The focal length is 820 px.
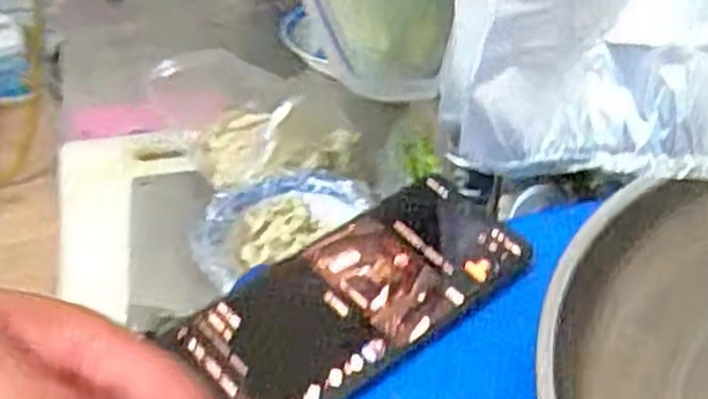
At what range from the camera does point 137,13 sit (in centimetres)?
118.2

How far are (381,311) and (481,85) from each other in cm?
11.3

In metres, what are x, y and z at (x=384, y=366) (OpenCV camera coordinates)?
(0.014, 0.071, 0.348)

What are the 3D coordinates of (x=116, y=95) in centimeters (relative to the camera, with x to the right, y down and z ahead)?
(-32.7, -14.5, 122.2)

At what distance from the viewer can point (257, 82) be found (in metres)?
0.828

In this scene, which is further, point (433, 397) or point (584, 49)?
point (584, 49)

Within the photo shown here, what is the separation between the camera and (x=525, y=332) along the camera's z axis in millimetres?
342

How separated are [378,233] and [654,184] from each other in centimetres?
13.4

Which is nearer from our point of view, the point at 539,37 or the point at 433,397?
the point at 433,397

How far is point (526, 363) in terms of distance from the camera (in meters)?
0.327

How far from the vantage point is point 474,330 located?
35.3 cm

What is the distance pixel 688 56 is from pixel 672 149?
0.044m

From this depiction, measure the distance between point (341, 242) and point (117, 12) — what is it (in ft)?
2.986

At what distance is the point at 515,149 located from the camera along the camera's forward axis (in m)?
0.393

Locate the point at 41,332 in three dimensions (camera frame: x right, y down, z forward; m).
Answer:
(-0.095, 0.042, 0.269)

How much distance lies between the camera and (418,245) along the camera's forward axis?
0.392m

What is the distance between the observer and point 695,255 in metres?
0.361

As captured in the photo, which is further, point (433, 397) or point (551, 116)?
point (551, 116)

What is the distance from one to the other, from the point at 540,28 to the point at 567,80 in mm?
33

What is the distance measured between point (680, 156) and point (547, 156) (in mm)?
65

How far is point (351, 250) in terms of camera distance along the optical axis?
15.31 inches
